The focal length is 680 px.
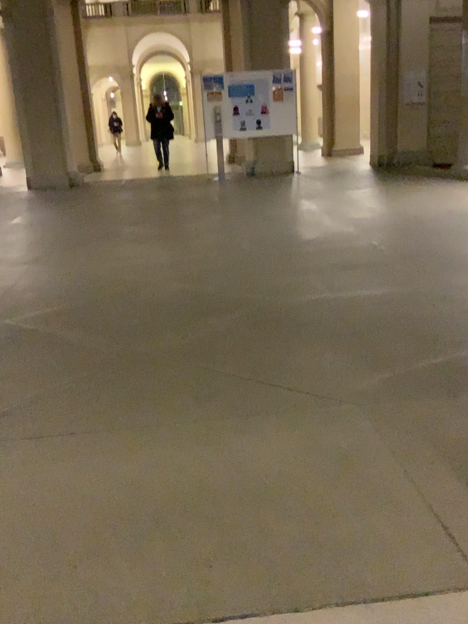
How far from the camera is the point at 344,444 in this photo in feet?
7.12

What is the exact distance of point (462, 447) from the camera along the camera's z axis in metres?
2.09

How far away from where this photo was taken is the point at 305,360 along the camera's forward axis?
2941mm

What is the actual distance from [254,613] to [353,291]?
2.81 metres

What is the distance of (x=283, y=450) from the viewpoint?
2159 millimetres

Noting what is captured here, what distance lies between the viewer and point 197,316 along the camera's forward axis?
146 inches

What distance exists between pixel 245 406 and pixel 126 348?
36.4 inches

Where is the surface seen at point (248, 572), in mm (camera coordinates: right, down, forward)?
(33, 605, 1570)

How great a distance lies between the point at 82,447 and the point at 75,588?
74 cm

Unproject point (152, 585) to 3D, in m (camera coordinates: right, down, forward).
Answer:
(-0.19, 0.63, 1.55)

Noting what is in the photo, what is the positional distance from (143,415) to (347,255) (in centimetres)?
287

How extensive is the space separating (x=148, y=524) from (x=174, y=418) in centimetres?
67

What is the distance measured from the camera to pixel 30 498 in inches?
76.9

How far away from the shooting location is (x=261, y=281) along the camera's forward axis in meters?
4.38

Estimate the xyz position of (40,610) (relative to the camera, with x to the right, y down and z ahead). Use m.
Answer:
(-0.42, 0.66, 1.49)

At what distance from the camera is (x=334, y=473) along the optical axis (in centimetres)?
200

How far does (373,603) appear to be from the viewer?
1.45 metres
